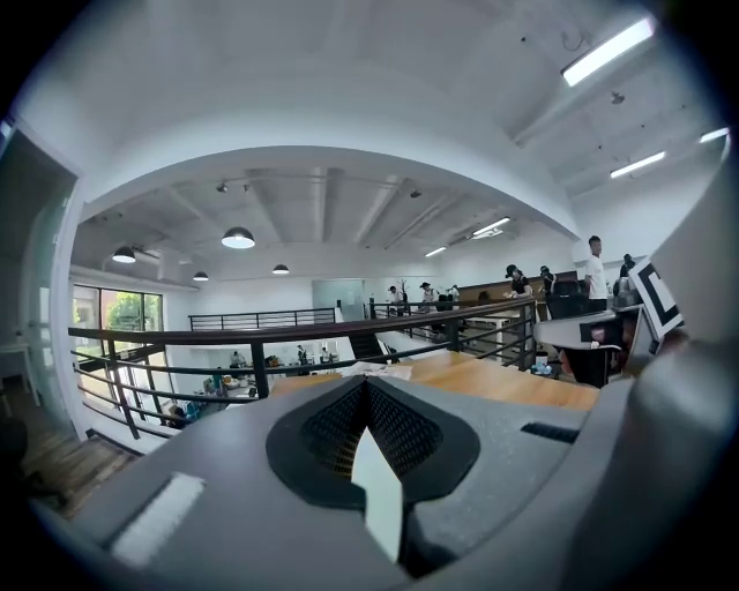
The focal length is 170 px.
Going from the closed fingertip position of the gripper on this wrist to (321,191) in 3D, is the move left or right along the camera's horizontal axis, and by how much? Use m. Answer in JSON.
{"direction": "left", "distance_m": 1.002}

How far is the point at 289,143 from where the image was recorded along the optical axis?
87.2 centimetres

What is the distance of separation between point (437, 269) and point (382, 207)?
4371mm

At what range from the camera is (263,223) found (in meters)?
4.279

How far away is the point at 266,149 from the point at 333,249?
5.719m

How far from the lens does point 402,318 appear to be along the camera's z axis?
1.090m

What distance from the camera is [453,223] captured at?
194.14 inches

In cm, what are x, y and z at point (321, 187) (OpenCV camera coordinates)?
(-97.1, -226.8, 336.8)

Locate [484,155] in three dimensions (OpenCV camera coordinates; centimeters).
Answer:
(130.9, -152.8, 141.1)

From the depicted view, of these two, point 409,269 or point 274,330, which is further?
point 409,269

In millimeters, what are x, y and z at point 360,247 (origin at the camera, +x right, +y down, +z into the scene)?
(-231, -1790, 6807)

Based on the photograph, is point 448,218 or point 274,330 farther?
point 448,218

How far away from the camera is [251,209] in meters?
3.564

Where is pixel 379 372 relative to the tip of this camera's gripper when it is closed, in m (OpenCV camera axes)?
(0.047, 0.295, 0.606)

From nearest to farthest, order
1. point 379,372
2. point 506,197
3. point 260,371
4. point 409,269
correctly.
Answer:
point 379,372 → point 260,371 → point 506,197 → point 409,269

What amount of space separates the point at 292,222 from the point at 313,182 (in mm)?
1766

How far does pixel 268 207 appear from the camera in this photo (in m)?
3.727

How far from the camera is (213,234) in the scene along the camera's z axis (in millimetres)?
4054

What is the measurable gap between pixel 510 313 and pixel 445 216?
3589 mm

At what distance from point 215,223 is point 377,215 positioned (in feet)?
14.580

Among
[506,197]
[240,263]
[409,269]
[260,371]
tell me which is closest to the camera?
[260,371]

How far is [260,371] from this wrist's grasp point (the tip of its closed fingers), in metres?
1.002

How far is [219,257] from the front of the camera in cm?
516.4

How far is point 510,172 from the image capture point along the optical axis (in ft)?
5.057

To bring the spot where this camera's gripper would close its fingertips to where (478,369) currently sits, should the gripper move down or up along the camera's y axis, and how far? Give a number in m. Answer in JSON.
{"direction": "down", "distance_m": 0.310}

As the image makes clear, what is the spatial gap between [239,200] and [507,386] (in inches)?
192.86

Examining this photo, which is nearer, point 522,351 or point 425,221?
point 522,351
